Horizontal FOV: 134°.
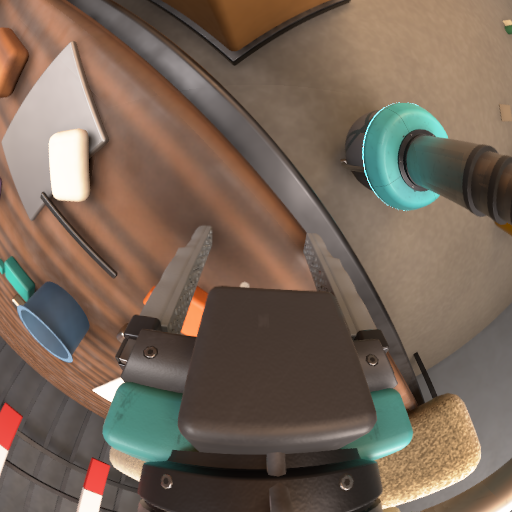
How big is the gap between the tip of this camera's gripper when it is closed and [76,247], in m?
0.193

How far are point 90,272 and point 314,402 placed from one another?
253mm

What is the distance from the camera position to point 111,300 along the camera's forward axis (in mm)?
211

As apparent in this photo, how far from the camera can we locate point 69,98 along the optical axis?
0.097m

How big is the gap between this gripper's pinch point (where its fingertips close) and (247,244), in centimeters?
1.0

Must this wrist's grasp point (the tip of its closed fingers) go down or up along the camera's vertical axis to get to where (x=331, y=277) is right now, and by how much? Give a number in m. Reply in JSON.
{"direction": "down", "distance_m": 0.025}

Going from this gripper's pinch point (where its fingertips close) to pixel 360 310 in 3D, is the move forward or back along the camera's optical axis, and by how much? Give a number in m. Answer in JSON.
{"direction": "back", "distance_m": 0.077}

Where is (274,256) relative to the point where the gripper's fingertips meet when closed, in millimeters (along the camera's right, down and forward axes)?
(13, 14, 5)

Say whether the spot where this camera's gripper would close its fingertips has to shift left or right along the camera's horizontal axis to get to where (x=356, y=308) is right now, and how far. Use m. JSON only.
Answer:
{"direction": "right", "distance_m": 0.044}

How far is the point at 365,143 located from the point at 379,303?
19.32 inches

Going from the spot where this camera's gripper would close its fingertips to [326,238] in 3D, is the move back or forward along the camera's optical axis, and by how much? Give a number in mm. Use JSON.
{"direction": "forward", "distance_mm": 50}

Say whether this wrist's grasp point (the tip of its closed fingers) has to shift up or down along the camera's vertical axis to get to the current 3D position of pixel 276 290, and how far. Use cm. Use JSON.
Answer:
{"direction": "down", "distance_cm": 2.1}

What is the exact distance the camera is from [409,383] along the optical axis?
414 mm

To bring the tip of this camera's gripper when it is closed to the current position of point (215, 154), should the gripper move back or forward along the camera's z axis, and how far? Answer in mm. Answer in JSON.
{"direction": "back", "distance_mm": 32}

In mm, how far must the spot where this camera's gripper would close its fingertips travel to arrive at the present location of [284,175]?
67

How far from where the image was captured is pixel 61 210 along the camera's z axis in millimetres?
155

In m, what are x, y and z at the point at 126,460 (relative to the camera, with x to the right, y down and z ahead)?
(-0.436, 0.689, 0.405)

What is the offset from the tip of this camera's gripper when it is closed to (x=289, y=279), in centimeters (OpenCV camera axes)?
(2.6, 3.3, 1.6)

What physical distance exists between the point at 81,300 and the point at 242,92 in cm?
91.5

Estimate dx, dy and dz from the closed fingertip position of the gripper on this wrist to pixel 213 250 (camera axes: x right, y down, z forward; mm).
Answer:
(-36, 9, 4)
